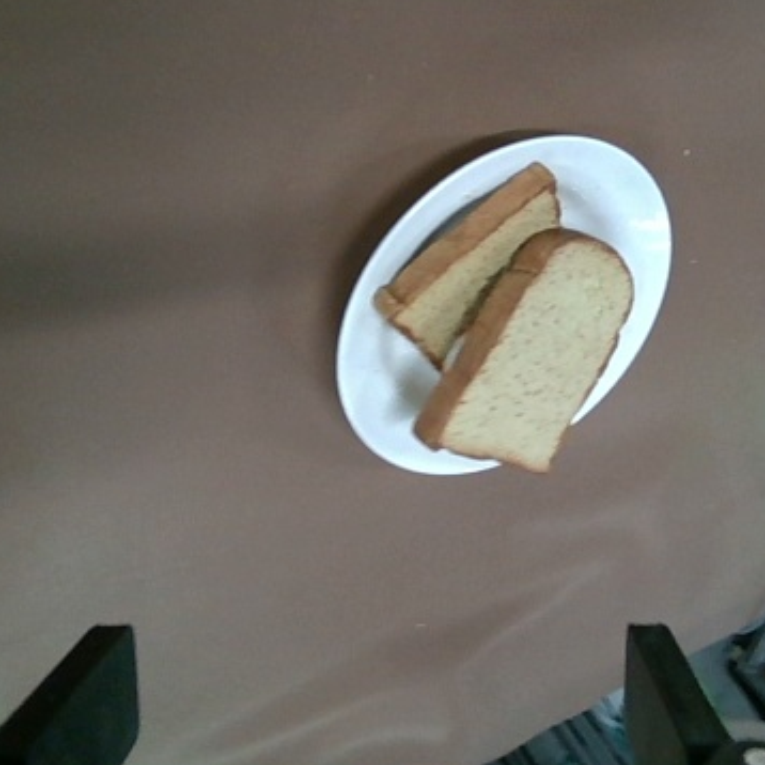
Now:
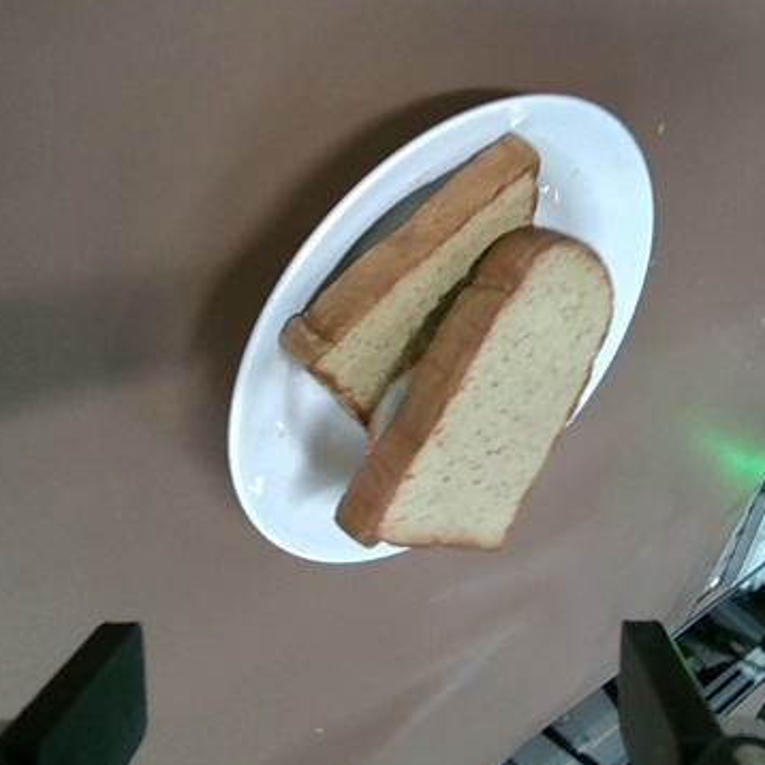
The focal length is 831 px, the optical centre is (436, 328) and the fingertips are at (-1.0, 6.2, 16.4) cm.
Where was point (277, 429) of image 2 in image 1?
[374, 366]
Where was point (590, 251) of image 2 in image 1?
[607, 246]
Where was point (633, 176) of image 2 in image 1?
[648, 192]
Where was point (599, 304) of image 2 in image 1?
[619, 287]
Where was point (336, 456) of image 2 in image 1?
[420, 393]
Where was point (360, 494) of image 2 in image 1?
[428, 414]
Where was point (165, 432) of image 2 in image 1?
[293, 358]
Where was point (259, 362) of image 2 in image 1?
[358, 315]
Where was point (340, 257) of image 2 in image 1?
[414, 249]
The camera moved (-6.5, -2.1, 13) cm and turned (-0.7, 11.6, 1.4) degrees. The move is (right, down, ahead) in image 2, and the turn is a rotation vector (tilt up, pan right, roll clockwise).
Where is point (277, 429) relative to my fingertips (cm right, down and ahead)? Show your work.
In image 1: (374, 366)
Lens distortion: small
Corrected for the turn = (374, 366) rotated by (0.7, -11.6, -1.4) degrees = (201, 361)
Shift in x = 201 − 277 = -76 px
Pixels from centre = 201 − 436 = -235 px
Depth = (focal length × move right − pixels from centre × move ahead) / shift = (831 × (-6.5) − (-235) × 13) / (-76) = (-5401.5 − (-3055)) / (-76) = -2346.5 / (-76) = 30.9 cm
Right of the camera = (x − centre x) × depth / focal length = (277 − 436) × 30.9 / 831 = -5.9 cm
Down from the camera = (y − centre y) × depth / focal length = (429 − 328) × 30.9 / 831 = 3.8 cm
Offset = (right, down, depth) − fingertips = (-5.9, 3.8, 30.9) − (-1.0, 6.2, 16.4) = (-4.9, -2.4, 14.5) cm
If I closed now, would that point be between the fingertips? no
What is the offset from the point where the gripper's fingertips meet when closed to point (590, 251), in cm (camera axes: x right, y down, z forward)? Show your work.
In image 1: (607, 246)
Lens distortion: small
Corrected for the turn = (607, 246) rotated by (0.7, -11.6, -1.4) degrees = (434, 235)
Shift in x = 434 − 590 = -156 px
Pixels from centre = 434 − 436 = -2 px
Depth = (focal length × move right − pixels from centre × move ahead) / shift = (831 × (-6.5) − (-2) × 13) / (-156) = (-5401.5 − (-26)) / (-156) = -5375.5 / (-156) = 34.5 cm
Right of the camera = (x − centre x) × depth / focal length = (590 − 436) × 34.5 / 831 = 6.4 cm
Down from the camera = (y − centre y) × depth / focal length = (251 − 328) × 34.5 / 831 = -3.2 cm
Offset = (right, down, depth) − fingertips = (6.4, -3.2, 34.5) − (-1.0, 6.2, 16.4) = (7.4, -9.4, 18.1) cm
If I closed now, would that point be between the fingertips? no
